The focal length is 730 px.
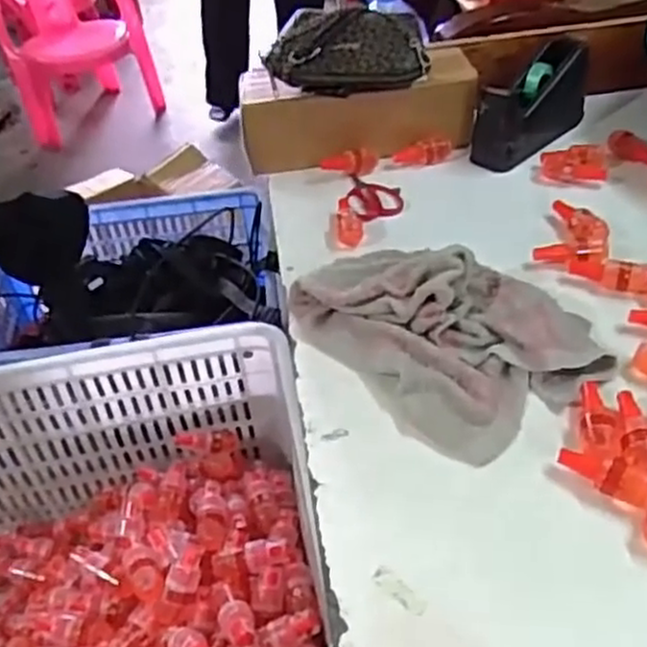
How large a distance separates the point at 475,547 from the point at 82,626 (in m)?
0.45

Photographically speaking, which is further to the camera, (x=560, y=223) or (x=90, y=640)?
(x=560, y=223)

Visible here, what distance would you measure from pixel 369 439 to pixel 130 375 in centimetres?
35.8

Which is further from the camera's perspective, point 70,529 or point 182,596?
point 70,529

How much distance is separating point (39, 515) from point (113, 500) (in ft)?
0.37

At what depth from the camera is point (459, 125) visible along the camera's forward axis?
0.96 metres

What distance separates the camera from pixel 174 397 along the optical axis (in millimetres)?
902

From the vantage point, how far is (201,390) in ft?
2.95

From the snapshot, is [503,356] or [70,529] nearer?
[503,356]

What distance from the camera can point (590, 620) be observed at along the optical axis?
51.5 cm

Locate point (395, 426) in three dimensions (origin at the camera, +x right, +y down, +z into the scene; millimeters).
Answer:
(63, 92, 645)

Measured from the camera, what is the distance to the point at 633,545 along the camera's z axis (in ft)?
1.80

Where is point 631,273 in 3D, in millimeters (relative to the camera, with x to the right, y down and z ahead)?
(314, -51, 746)

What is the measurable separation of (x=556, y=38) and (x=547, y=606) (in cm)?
77.4

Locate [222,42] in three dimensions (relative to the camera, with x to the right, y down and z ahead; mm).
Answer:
(-322, -892, 2353)

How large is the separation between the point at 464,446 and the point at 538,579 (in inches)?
4.85

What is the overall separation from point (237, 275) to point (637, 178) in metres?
0.60

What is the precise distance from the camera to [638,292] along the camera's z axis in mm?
741

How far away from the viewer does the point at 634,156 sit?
93.1 centimetres

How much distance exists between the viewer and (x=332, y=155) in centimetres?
96.8

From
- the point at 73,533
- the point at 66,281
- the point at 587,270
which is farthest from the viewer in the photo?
the point at 66,281

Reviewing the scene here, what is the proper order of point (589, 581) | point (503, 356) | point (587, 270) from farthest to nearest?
point (587, 270) > point (503, 356) > point (589, 581)

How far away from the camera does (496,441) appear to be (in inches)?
24.58
